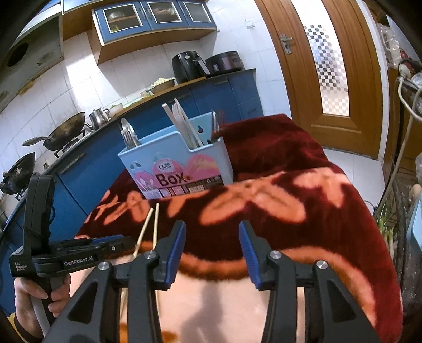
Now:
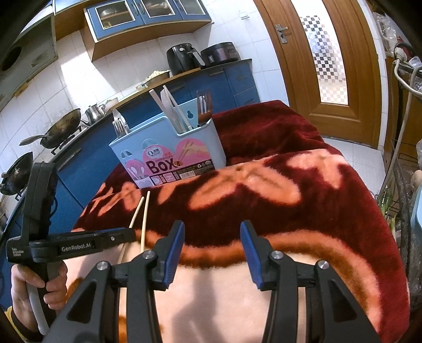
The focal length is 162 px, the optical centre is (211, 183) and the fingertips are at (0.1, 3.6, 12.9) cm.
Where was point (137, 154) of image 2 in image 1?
[147, 166]
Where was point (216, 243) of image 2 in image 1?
[228, 257]
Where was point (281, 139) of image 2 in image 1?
[288, 156]
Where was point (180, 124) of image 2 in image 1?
[191, 140]
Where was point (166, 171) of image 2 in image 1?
[175, 184]
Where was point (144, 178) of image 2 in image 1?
[152, 190]
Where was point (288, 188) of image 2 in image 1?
[294, 207]
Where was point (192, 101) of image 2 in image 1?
[203, 116]
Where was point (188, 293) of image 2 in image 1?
[198, 303]
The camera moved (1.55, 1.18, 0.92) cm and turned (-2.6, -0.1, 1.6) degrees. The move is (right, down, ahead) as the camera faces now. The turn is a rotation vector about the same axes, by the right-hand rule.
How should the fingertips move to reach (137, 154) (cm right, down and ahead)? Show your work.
In image 1: (147, 166)
Lens distortion: small
With the camera's turn undone = (147, 166) rotated by (2.6, 0.1, -1.6) degrees = (146, 160)
Shift in x = 146 - 137 = 9 px, too small to triangulate
Depth ≈ 25.1 cm
Right of the camera ≈ -12.5 cm
Down from the camera ≈ -4.9 cm
Offset = (right, down, depth) - fingertips = (-12.5, -4.9, 25.1) - (0.1, 3.6, 12.9) = (-12.6, -8.5, 12.2) cm
If I closed now, would that point be between the fingertips? no
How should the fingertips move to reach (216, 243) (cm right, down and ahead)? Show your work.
In image 1: (228, 257)
Lens distortion: too large to triangulate
Depth ≈ 15.1 cm
Right of the camera ≈ 0.4 cm
Down from the camera ≈ 5.9 cm
Offset = (right, down, depth) - fingertips = (0.4, 5.9, 15.1) - (0.1, 3.6, 12.9) = (0.3, 2.3, 2.2) cm
If I closed now, would that point be between the fingertips? no
